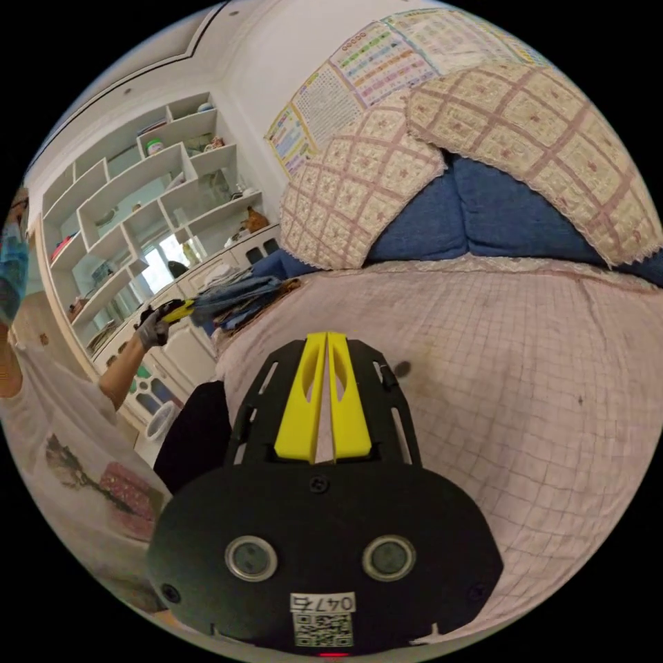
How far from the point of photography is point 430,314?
33.5 centimetres

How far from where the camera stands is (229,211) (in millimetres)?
1515

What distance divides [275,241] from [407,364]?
175.3 cm

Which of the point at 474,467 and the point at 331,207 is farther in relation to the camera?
the point at 331,207

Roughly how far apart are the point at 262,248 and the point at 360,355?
1.788 m

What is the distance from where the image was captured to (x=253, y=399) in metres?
0.076

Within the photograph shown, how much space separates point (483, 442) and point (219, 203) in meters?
2.905

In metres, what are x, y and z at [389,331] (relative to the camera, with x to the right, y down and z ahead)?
(0.110, -0.010, 0.356)

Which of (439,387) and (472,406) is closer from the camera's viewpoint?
(472,406)

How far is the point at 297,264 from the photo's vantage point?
1.071 m

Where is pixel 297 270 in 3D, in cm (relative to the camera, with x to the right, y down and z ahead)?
(-19.8, -39.4, 111.7)

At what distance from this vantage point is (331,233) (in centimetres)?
75.8

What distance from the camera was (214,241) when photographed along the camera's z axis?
1.697 meters

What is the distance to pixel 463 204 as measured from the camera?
1.335ft

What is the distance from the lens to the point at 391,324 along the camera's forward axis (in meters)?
0.366

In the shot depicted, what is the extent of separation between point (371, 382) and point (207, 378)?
1.920 m

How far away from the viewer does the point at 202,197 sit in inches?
67.26

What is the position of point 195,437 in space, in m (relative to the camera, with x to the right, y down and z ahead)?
(-0.309, 0.231, 0.349)

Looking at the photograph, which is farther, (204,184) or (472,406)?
(204,184)

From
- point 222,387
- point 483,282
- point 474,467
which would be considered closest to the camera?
point 474,467

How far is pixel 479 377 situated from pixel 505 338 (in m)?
0.081

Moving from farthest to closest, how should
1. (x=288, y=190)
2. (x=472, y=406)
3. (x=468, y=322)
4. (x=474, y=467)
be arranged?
(x=288, y=190), (x=468, y=322), (x=472, y=406), (x=474, y=467)

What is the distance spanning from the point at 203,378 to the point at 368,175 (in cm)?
189.7
